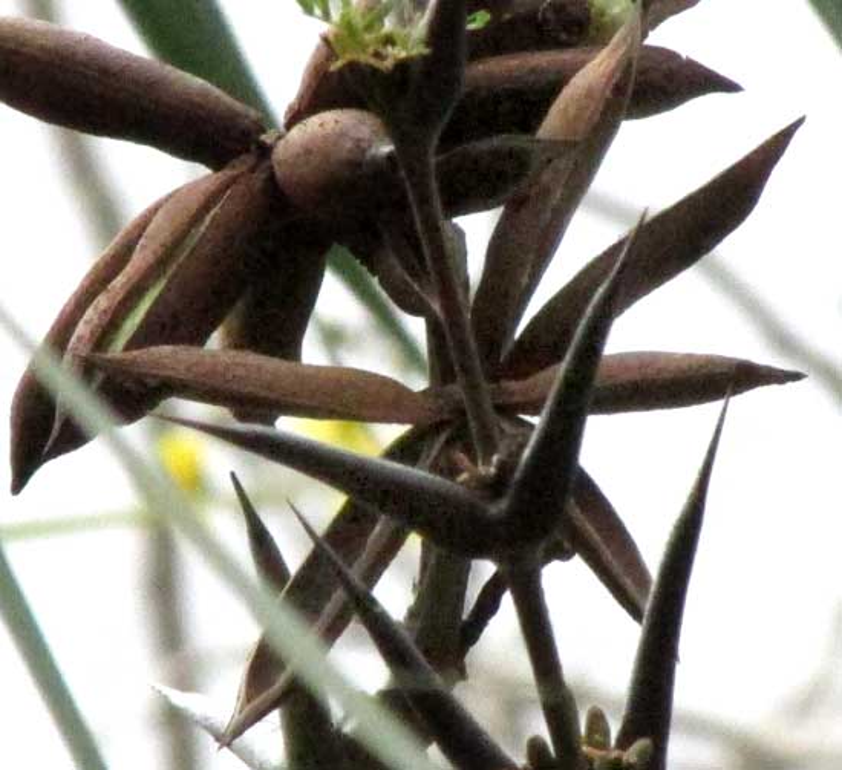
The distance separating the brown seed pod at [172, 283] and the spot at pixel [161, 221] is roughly one centimetre.
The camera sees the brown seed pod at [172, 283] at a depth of twenty-eight centimetres.
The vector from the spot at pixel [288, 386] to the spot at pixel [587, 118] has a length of four centimetres.
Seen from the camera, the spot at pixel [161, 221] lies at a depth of twenty-nine centimetres.
